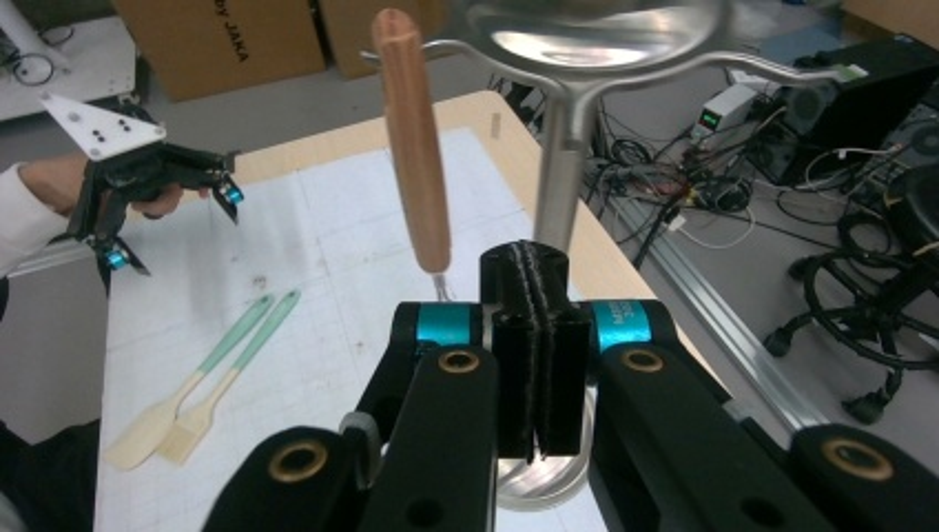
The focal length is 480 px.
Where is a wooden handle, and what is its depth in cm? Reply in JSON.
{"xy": [395, 38], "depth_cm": 12.7}
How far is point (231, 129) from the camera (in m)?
1.761
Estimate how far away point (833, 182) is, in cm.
142.8
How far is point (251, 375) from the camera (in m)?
0.495
